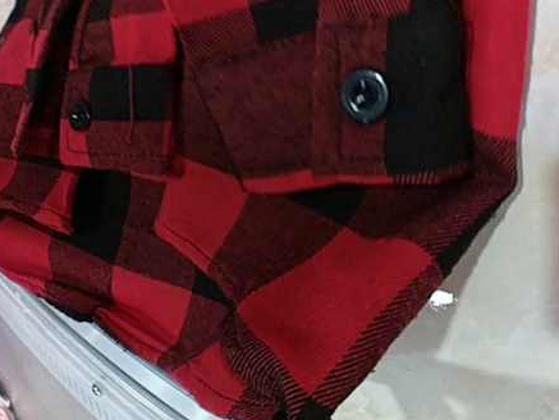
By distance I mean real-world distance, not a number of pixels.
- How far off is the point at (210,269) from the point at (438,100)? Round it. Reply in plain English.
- Close to 0.10 m.
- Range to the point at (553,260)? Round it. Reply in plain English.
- Roughly 0.10 m.
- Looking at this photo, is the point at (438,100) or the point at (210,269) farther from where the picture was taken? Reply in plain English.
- The point at (210,269) is farther.
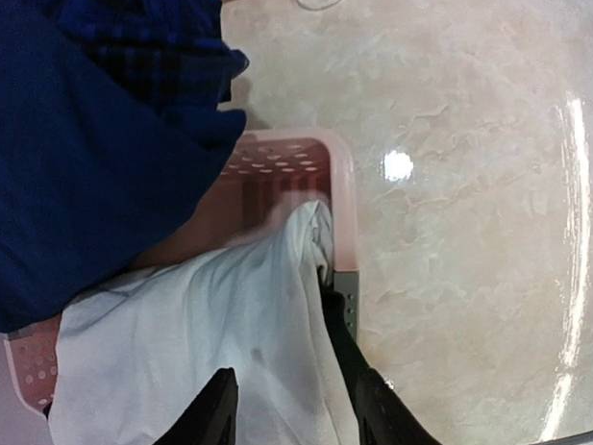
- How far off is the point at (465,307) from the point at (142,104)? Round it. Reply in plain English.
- Close to 0.22 m.
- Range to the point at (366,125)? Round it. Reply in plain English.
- Roughly 0.22 m.
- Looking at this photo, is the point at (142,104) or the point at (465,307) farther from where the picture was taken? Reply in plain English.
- The point at (465,307) is farther.
